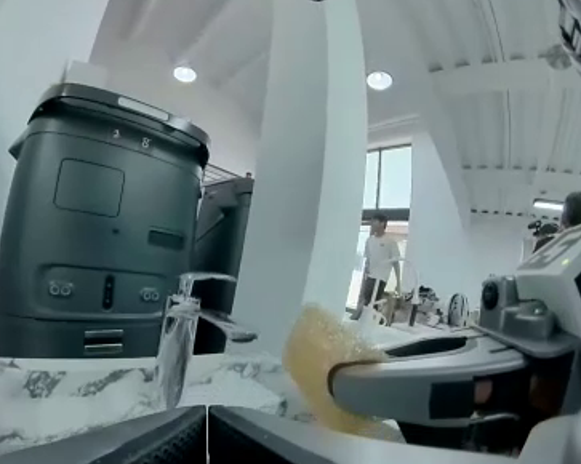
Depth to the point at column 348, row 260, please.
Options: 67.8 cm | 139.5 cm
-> 67.8 cm
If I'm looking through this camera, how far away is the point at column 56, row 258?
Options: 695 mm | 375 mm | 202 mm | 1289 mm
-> 375 mm
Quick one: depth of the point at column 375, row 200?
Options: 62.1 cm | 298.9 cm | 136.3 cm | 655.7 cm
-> 655.7 cm
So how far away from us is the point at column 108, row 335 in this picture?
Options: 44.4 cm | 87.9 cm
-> 44.4 cm
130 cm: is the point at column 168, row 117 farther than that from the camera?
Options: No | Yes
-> No
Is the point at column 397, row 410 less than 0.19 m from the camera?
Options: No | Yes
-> Yes
